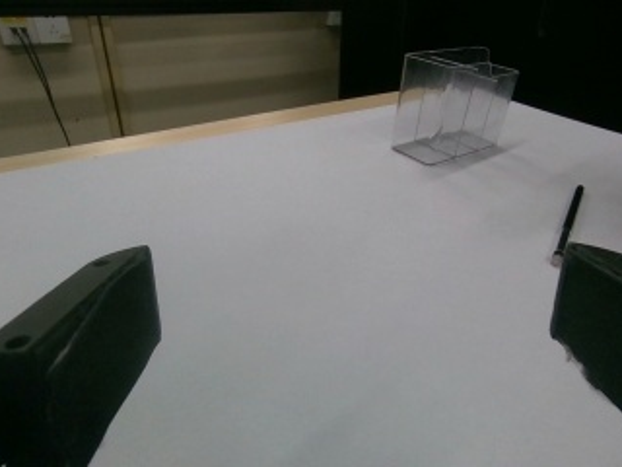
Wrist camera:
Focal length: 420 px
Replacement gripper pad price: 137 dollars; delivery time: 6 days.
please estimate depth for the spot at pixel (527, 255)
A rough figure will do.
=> 12 inches
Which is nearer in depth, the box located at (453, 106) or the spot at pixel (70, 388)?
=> the spot at pixel (70, 388)
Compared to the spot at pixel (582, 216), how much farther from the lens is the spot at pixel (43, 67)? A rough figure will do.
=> 34 inches
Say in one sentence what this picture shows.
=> A robot gripper's two dark fingers frame a white tabletop holding a clear plastic container and a thin black pen-like object.
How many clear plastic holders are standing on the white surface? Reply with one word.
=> One
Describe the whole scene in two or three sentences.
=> A white surface with a light wooden-looking strip along its far edge fills most of the view, with dark gripper fingers at the left and right. A transparent holder stands toward the back right, and a slim dark stick-like item lies nearer on the right. Behind the table are a beige wall or panel, a white socket with dark cables at the upper left, and a dark area at the upper right.
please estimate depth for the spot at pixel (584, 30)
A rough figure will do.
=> 32 inches
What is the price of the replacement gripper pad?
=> 137 dollars
